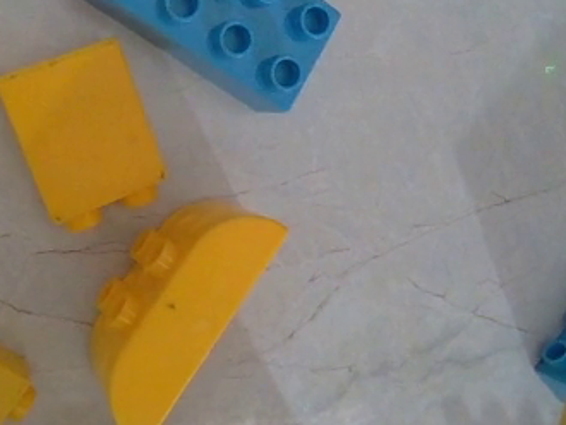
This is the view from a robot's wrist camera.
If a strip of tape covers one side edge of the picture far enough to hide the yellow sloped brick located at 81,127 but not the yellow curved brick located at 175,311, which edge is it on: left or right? Left.
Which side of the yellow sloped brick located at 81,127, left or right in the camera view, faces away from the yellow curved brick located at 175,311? Left.
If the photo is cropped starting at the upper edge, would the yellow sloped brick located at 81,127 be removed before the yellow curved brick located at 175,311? Yes.
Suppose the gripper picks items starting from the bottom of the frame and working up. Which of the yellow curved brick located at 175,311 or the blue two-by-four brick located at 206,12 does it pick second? The blue two-by-four brick.
